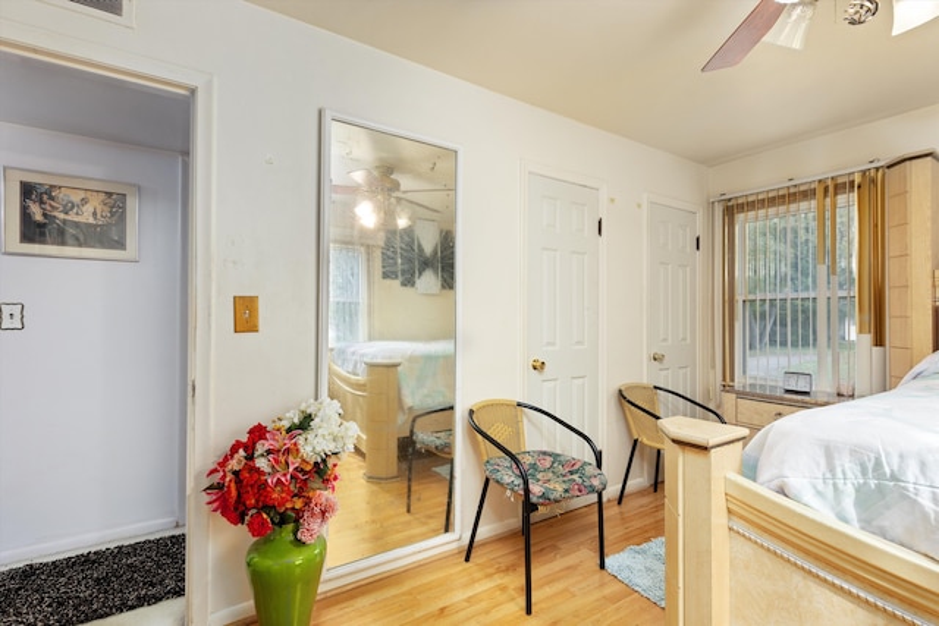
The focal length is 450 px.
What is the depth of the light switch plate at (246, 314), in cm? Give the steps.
Edge pixels: (246, 295), (246, 333)
Actual size ~ 15.8 cm
Size in the image = 333 - 295 = 38 px
Distance = focal length * actual size / size in the image = 450 * 15.8 / 38 = 187.1 cm
